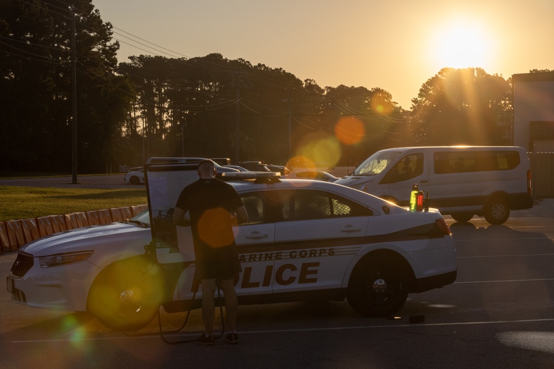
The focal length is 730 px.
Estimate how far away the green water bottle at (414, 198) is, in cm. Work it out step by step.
Opposite edges: (415, 183), (412, 210)
Actual span ≈ 34.7 cm
Span in the image = √((415 − 412)² + (210 − 183)²) = 27 px
Distance = focal length × actual span ÷ span in the image = 730 × 34.7 ÷ 27 = 938.2 cm
